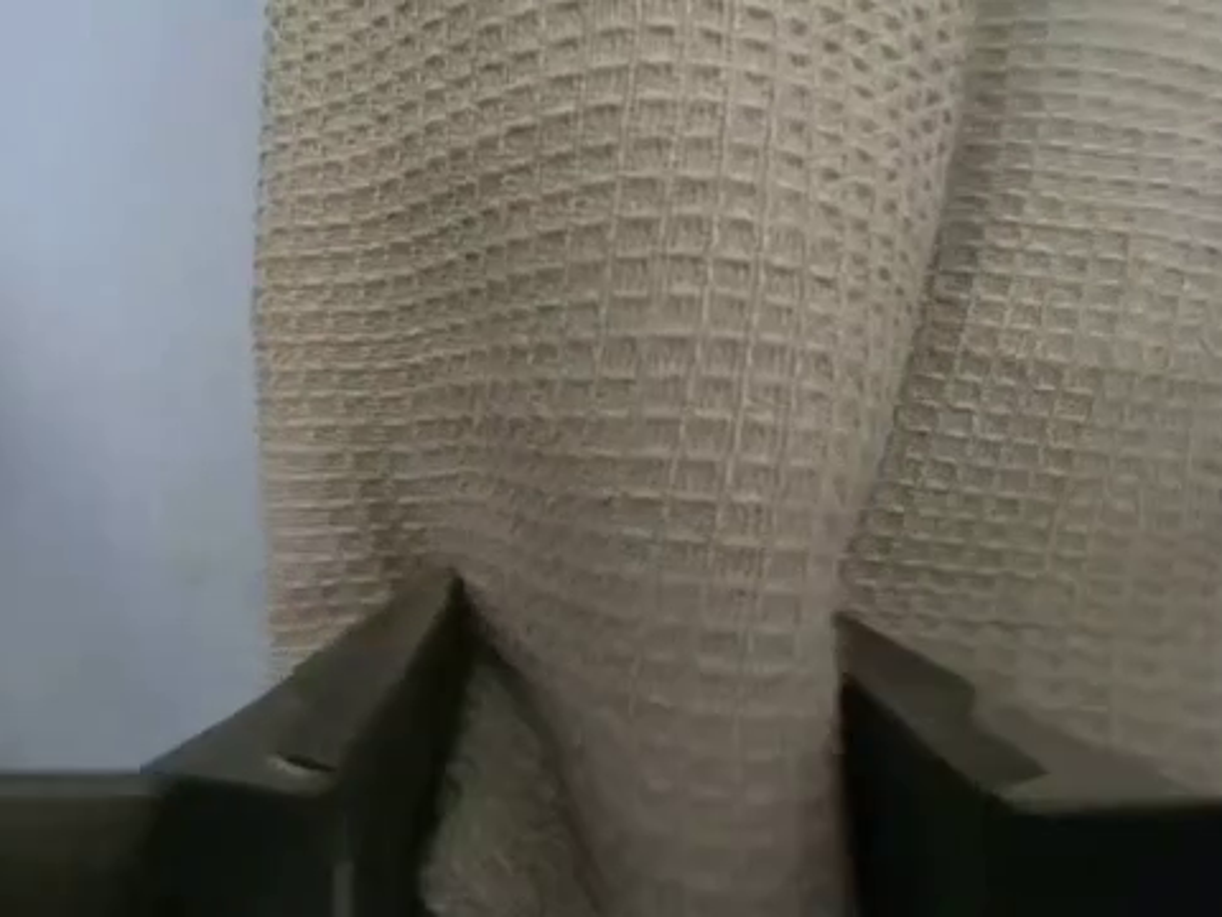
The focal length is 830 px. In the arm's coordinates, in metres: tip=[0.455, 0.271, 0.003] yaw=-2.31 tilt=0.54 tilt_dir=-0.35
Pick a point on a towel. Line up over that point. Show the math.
Towel: pixel (640, 739)
Spot straight below the gripper: (603, 603)
Error right in the image: about 0.007 m
Error up in the image: about -0.012 m
Image right, in the arm's axes = (cos(yaw), sin(yaw)) = (cos(-2.31), sin(-2.31)) = (-0.674, -0.739)
Image up, in the arm's axes = (-sin(yaw), cos(yaw)) = (0.739, -0.674)
Move = error right * image right + error up * image up = 0.007 * (-0.674, -0.739) + (-0.012) * (0.739, -0.674) = (-0.014, 0.003) m
Target = tip + move = (0.455, 0.271) + (-0.014, 0.003) = (0.441, 0.274) m
Length of the move = sqrt((-0.014)^2 + 0.003^2) = 0.014 m
Lined up already (within 0.02 m)? 0.014 < 0.02, so yes
